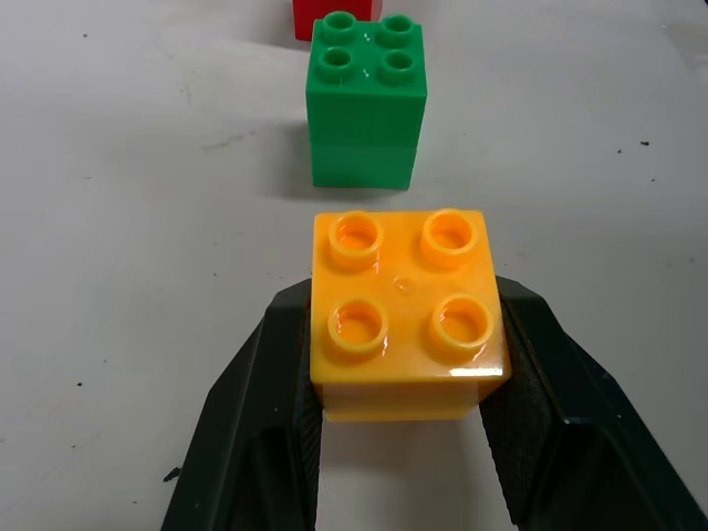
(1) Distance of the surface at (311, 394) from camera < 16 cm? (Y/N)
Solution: Y
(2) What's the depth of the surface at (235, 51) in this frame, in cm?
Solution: Roughly 17.5 cm.
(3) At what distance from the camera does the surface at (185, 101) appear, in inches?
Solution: 6.3 in or so.
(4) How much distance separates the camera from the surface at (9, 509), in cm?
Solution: 9.2 cm or so.
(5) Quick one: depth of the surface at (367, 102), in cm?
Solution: 10.9 cm from the camera.
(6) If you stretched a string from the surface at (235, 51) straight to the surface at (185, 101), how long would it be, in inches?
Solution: They're about 1.3 in apart.
